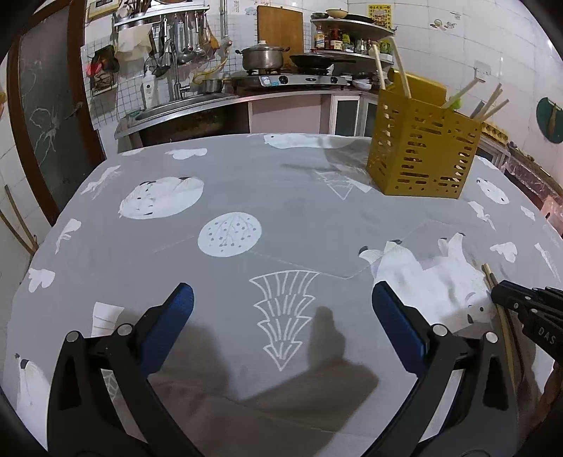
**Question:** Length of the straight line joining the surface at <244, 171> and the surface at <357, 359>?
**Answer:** 25.5cm

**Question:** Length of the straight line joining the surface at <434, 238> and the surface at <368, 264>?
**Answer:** 9.6cm

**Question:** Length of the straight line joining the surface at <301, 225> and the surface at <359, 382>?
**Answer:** 14.9cm

